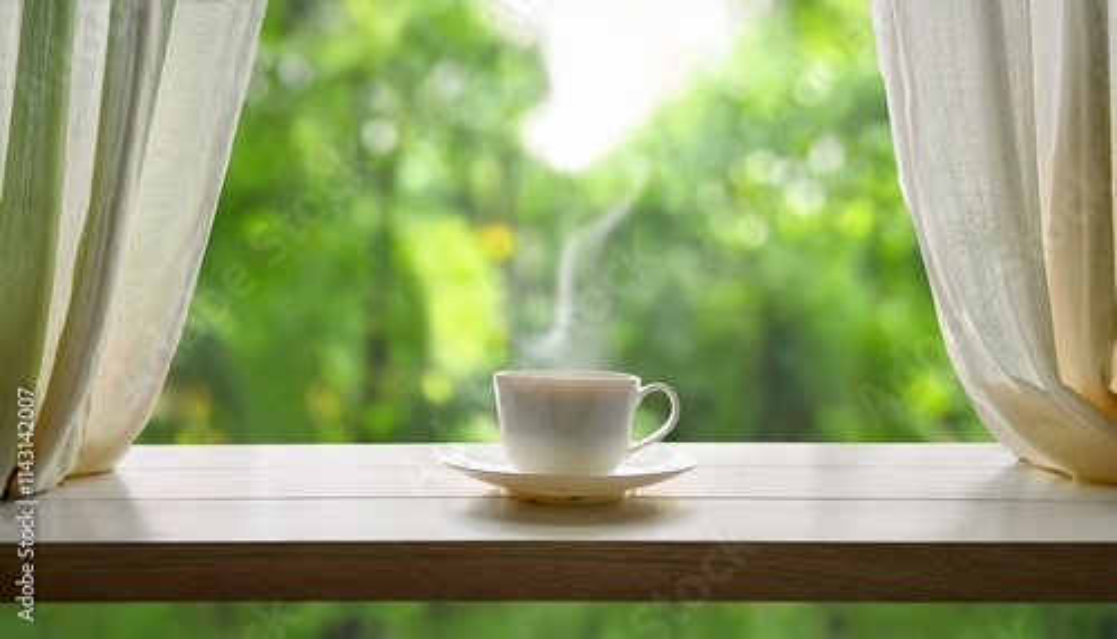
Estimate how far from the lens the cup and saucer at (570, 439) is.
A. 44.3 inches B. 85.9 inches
A

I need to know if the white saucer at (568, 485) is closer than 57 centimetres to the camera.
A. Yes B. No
B

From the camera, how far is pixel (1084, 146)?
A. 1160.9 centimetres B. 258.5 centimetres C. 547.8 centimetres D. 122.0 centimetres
D

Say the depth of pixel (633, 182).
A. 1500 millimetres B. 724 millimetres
A

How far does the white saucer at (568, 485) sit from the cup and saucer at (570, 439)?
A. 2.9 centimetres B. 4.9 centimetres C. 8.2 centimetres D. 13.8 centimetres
A

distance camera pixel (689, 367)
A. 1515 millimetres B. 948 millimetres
A

